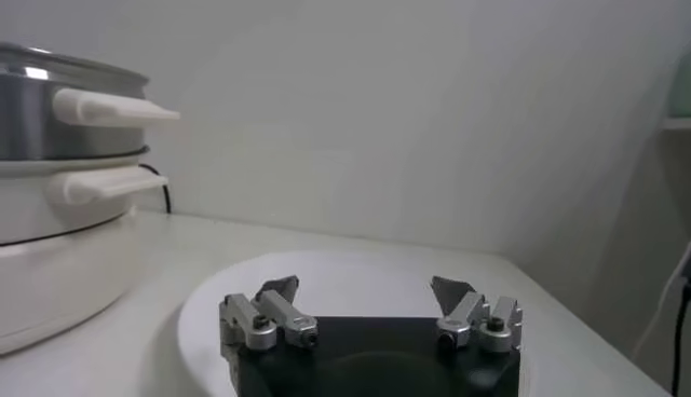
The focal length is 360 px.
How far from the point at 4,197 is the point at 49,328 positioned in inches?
4.20

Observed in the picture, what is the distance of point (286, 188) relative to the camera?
64.3 cm

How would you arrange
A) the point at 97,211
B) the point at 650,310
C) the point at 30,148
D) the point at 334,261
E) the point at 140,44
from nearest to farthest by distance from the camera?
the point at 30,148 < the point at 97,211 < the point at 334,261 < the point at 140,44 < the point at 650,310

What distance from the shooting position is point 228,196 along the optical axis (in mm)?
646

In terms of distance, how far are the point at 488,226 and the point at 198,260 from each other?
498 millimetres

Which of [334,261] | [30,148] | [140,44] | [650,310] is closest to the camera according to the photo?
[30,148]

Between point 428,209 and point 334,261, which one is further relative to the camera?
point 428,209

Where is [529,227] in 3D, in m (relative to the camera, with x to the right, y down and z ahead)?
(0.336, 0.046, 0.666)

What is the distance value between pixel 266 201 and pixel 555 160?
0.52m

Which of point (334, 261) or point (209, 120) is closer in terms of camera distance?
point (334, 261)

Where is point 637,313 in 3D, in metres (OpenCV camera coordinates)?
(0.577, 0.222, 0.711)

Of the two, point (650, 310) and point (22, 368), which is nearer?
point (22, 368)

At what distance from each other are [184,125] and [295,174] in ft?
0.69

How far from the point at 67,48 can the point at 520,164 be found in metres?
0.82

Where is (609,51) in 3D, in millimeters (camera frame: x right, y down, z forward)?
(435, -253, 593)

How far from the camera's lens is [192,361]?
0.24 m

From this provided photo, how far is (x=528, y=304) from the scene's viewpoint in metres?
0.48

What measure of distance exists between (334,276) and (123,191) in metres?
0.25

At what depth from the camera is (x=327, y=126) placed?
2.036 ft

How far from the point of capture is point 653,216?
2.178 feet

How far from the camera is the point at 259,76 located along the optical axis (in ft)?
2.00

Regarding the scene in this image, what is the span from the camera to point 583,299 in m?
0.70

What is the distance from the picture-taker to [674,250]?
0.68m
